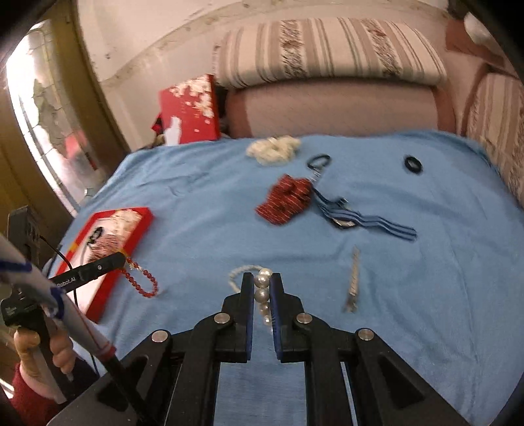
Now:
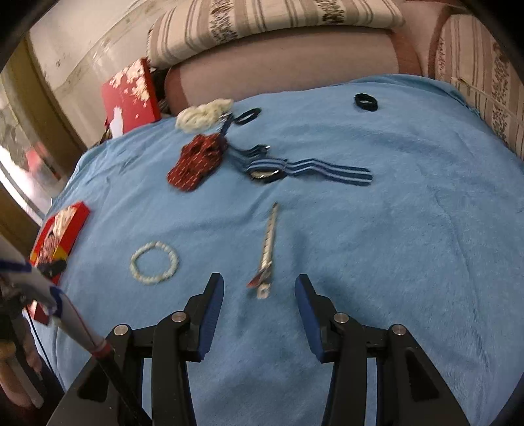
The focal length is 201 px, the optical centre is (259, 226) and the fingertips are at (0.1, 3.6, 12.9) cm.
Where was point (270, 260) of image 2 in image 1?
[357, 289]
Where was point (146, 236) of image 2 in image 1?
[242, 258]
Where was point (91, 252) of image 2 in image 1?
[167, 261]
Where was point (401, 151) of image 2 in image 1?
[436, 215]
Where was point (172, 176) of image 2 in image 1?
[263, 210]
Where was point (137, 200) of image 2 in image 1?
[220, 222]
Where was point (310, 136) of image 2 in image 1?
[373, 193]
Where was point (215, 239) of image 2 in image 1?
[313, 270]
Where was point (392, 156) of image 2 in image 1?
[429, 218]
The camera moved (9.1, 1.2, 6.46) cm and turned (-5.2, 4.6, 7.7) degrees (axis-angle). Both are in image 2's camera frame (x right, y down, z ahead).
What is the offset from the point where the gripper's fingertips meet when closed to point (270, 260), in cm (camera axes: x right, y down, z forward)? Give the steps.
In image 1: (357, 289)
Lens distortion: too large to triangulate
Estimated depth ≈ 15.0 cm
Right of the camera = (x − centre x) × depth / focal length = (270 − 259) × 15.0 / 201 = 0.8 cm
Down from the camera = (y − centre y) × depth / focal length = (260 − 226) × 15.0 / 201 = 2.5 cm
From the fingertips = (right, down, depth) − fingertips = (0.8, 2.5, 15.0) − (0.1, 3.6, 12.9) = (0.7, -1.1, 2.1) cm
Would the fingertips close on that exact spot? no
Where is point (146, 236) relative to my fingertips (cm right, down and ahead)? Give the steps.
In image 1: (242, 258)
Lens distortion: too large to triangulate
Estimated depth ≈ 20.8 cm
Right of the camera ≈ -13.1 cm
Down from the camera ≈ 1.2 cm
From the fingertips = (right, down, depth) − fingertips = (-13.1, 1.2, 20.8) − (0.1, 3.6, 12.9) = (-13.2, -2.4, 7.9) cm
Would the fingertips close on that exact spot? no
